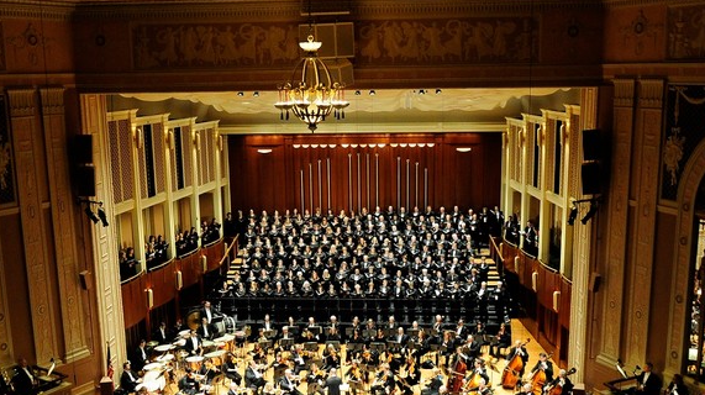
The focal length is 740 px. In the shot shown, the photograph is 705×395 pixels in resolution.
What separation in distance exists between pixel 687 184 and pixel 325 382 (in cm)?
621

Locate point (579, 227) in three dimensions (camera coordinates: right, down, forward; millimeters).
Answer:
(3781, 506, 12357)

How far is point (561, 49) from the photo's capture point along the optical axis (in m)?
11.4

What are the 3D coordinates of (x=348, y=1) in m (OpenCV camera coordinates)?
(-0.06, -3.01, 11.50)

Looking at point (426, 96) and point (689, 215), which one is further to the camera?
point (426, 96)

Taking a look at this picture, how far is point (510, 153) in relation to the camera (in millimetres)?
20780

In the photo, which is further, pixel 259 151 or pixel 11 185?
pixel 259 151

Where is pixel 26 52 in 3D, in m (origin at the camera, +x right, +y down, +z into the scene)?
(-4.92, -2.19, 11.18)

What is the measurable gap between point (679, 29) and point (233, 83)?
6.50 meters

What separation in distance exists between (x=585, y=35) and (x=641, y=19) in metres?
0.94

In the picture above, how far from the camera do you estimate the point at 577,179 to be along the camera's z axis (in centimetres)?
1393

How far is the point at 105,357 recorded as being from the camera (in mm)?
12559

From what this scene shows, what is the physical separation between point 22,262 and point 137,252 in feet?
15.4

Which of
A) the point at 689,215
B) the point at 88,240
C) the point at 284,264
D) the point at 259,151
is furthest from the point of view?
the point at 259,151

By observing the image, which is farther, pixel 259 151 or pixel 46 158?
pixel 259 151

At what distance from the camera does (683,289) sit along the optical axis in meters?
10.2

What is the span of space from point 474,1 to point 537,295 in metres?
7.31

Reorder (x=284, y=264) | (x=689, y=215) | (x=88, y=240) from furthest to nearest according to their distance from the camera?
1. (x=284, y=264)
2. (x=88, y=240)
3. (x=689, y=215)

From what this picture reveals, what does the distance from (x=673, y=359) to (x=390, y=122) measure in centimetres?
1331

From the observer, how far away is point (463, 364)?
12.6 meters

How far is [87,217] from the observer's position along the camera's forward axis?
40.1 feet

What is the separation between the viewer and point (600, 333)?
38.5ft

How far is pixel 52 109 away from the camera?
11.5 m
